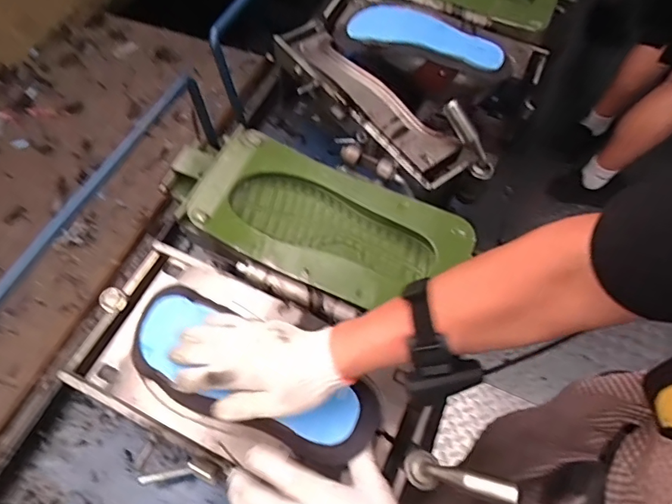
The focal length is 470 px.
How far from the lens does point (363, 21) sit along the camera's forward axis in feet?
2.564

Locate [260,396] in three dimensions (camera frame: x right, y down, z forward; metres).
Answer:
(-0.069, 0.131, 0.420)

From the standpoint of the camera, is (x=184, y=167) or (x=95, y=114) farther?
(x=95, y=114)

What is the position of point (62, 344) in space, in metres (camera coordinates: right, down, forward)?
(-0.401, 0.136, 0.663)

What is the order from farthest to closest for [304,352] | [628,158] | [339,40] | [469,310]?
[628,158], [339,40], [304,352], [469,310]

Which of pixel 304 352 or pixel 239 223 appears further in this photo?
pixel 239 223

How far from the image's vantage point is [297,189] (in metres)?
0.650

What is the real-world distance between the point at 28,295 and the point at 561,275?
720mm

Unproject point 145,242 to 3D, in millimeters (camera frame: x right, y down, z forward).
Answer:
(-311, -14, 750)

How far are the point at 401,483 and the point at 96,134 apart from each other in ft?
2.573

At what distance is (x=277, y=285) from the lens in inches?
21.28

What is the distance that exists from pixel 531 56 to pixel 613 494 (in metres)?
0.700

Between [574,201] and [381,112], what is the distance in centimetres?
134.8

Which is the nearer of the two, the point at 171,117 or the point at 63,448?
the point at 63,448

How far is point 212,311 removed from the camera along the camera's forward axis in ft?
1.648

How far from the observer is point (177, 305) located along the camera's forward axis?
0.507 m

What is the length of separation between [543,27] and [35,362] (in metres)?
0.974

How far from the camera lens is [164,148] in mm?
839

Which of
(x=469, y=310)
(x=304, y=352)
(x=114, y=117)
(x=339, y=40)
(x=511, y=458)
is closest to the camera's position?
(x=469, y=310)

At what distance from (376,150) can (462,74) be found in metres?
0.206

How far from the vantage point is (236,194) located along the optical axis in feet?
2.039

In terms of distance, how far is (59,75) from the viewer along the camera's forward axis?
0.930m

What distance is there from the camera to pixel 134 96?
908 mm
